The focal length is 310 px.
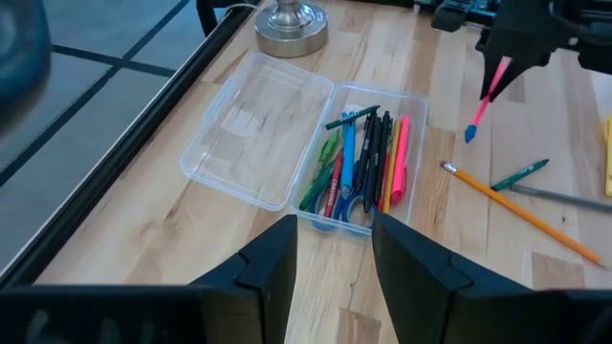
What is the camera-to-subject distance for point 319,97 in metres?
0.46

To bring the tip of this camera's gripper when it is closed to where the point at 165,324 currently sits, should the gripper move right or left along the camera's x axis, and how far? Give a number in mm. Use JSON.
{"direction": "left", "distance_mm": 27}

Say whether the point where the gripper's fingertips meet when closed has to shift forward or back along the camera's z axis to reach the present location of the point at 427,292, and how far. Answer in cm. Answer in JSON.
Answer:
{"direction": "back", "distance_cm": 4.3}

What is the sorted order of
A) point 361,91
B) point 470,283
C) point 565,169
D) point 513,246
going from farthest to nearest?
point 361,91
point 565,169
point 513,246
point 470,283

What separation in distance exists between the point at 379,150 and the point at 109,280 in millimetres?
336

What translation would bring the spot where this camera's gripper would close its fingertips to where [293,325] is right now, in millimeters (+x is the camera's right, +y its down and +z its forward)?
(-25, 123, 182)

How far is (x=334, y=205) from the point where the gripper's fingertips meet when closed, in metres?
0.25

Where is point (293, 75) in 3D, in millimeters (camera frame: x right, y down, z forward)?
(-24, -159, 496)

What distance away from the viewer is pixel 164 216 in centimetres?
36.4

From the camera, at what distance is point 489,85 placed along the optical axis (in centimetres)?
37.4

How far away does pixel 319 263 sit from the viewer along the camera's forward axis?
1.062 feet

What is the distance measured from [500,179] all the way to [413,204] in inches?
4.49

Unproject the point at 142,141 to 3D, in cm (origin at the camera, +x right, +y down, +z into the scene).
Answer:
(-22.9, -4.6, 42.6)

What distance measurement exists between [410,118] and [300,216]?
21.1cm

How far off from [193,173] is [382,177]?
0.782 ft

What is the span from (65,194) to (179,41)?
119.9cm

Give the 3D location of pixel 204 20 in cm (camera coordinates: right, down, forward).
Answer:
(-21.1, -31.3, 62.2)

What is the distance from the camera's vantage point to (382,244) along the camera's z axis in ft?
0.30

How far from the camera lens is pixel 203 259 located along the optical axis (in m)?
0.33

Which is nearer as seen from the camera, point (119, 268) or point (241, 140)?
point (119, 268)

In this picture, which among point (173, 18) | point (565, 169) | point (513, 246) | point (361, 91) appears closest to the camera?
point (513, 246)

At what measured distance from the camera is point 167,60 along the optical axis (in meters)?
1.91

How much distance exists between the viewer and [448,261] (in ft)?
0.23

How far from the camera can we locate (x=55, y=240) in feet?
1.12

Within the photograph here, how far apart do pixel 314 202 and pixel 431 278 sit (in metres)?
0.30

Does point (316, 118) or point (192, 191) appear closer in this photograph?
point (192, 191)

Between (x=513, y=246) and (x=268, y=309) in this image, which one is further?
(x=513, y=246)
